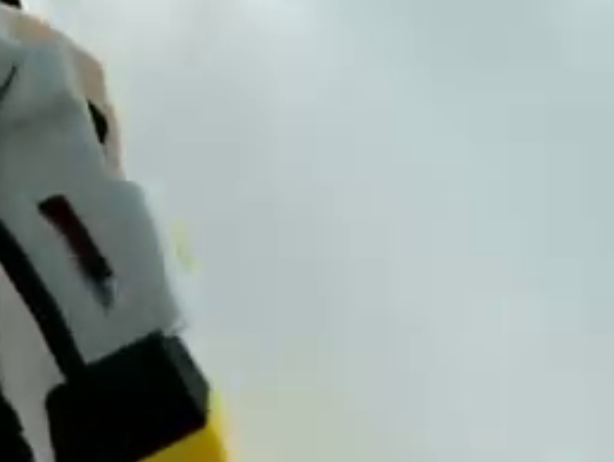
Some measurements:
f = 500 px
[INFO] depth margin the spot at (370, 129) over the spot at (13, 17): 12.6 cm
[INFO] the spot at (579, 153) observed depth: 19.3 cm
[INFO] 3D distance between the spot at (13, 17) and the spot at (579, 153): 20.2 cm
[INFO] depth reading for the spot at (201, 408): 9.4 cm
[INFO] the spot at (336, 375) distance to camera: 14.6 cm
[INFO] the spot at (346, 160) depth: 19.7 cm
